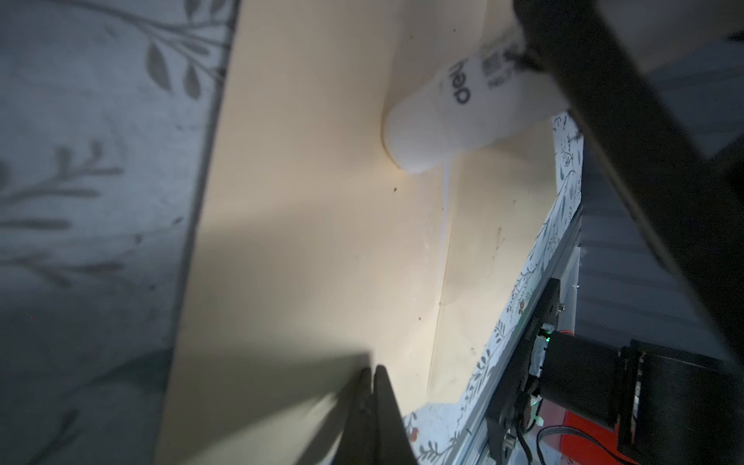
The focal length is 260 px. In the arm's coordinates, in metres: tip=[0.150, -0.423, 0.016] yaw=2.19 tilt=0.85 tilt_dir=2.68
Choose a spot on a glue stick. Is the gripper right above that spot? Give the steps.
Glue stick: pixel (454, 116)
Spot straight below the gripper: (365, 381)
Gap right in the image ≈ 0.006 m
Gap up in the image ≈ 0.083 m
Image right, in the arm's axes = (cos(yaw), sin(yaw)) = (cos(2.19), sin(2.19)) = (-0.580, 0.814)
Image up, in the arm's axes = (-sin(yaw), cos(yaw)) = (-0.814, -0.580)
Move = gap right * image right + gap up * image up = 0.006 * (-0.580, 0.814) + 0.083 * (-0.814, -0.580) = (-0.071, -0.043) m
Target = tip + move = (0.150, -0.423) + (-0.071, -0.043) = (0.079, -0.466) m
Length of the move = sqrt((-0.071)^2 + (-0.043)^2) = 0.083 m
Lined up (within 0.02 m)? 0.083 >= 0.02, so no
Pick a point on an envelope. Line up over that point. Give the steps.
Envelope: pixel (322, 202)
Spot straight below the gripper: (365, 381)
Gap right in the image ≈ -0.019 m
Gap up in the image ≈ 0.061 m
Image right, in the arm's axes = (cos(yaw), sin(yaw)) = (cos(2.19), sin(2.19)) = (-0.580, 0.814)
Image up, in the arm's axes = (-sin(yaw), cos(yaw)) = (-0.814, -0.580)
Move = gap right * image right + gap up * image up = -0.019 * (-0.580, 0.814) + 0.061 * (-0.814, -0.580) = (-0.039, -0.051) m
Target = tip + move = (0.150, -0.423) + (-0.039, -0.051) = (0.111, -0.474) m
Length of the move = sqrt((-0.039)^2 + (-0.051)^2) = 0.064 m
Lined up to begin with (within 0.02 m)? 0.064 >= 0.02, so no
